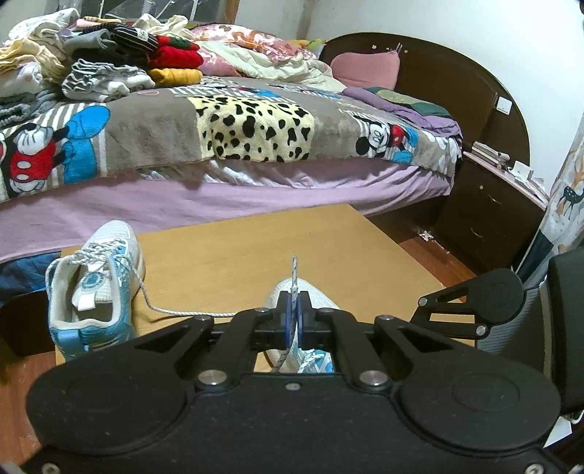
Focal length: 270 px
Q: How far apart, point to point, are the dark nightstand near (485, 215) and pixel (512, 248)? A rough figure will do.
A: 20 centimetres
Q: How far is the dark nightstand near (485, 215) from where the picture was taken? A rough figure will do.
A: 102 centimetres
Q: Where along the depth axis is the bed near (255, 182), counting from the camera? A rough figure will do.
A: 61 centimetres
